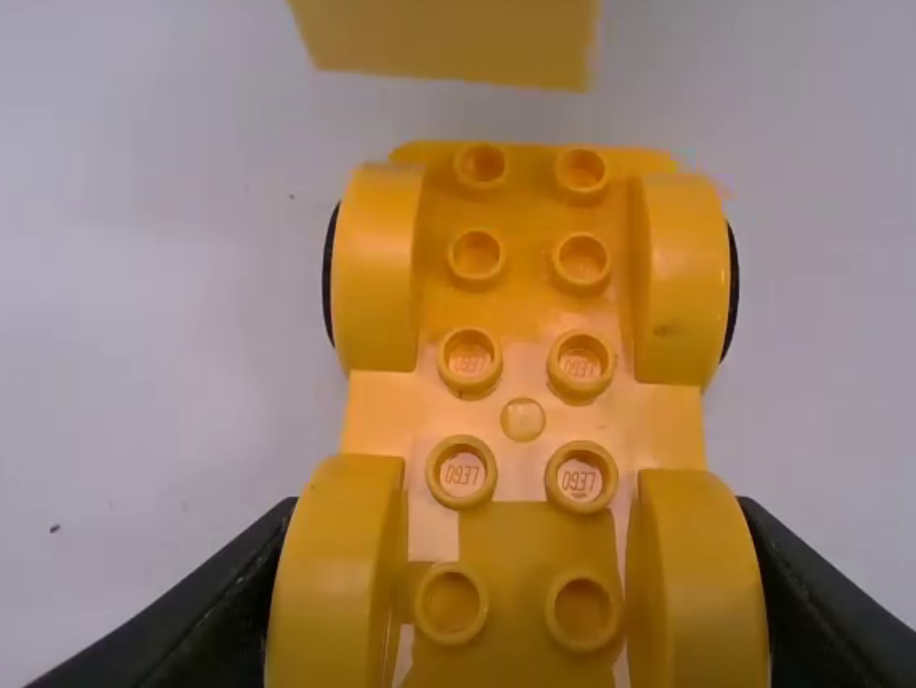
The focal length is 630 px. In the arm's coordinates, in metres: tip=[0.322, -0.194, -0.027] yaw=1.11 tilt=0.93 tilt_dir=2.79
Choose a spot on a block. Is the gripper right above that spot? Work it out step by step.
Block: at (442, 5)
Going straight down, the gripper lands at: (507, 536)
Error right in the image: about 0.001 m
Error up in the image: about 0.047 m
Image right, in the arm's axes = (cos(yaw), sin(yaw)) = (cos(1.11), sin(1.11)) = (0.445, 0.896)
Image up, in the arm's axes = (-sin(yaw), cos(yaw)) = (-0.896, 0.445)
Move = error right * image right + error up * image up = 0.001 * (0.445, 0.896) + 0.047 * (-0.896, 0.445) = (-0.042, 0.022) m
Goal = tip + move = (0.322, -0.194) + (-0.042, 0.022) = (0.280, -0.172) m
Distance to move = sqrt((-0.042)^2 + 0.022^2) = 0.047 m
Lined up (within 0.02 m)? 0.047 >= 0.02, so no
